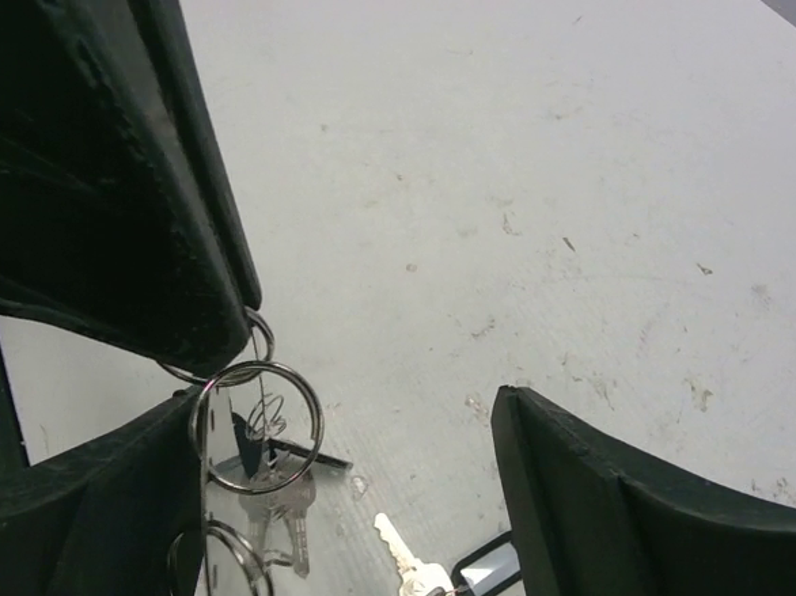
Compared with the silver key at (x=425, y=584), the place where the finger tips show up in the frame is higher.
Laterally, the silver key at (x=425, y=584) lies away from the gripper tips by 29 mm to the right.
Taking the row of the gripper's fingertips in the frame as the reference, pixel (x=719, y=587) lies below it.
